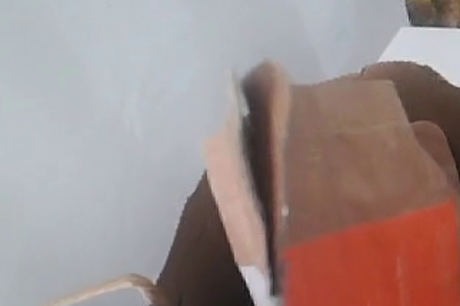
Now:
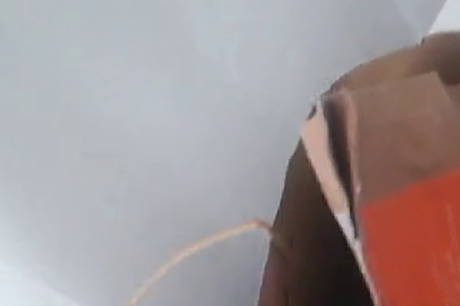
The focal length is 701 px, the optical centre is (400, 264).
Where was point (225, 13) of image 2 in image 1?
[126, 57]
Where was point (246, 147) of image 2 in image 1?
[140, 206]
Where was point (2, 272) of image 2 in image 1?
out of view
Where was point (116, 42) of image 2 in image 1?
out of view
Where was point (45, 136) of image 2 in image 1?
out of view
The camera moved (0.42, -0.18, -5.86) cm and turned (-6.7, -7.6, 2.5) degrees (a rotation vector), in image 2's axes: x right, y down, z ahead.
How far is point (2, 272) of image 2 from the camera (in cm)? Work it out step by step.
Same point in image 1: out of view, so can't triangulate
Depth ≈ 51.8 cm
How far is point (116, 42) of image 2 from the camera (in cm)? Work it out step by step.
Same point in image 1: out of view, so can't triangulate
Depth ≈ 53.9 cm
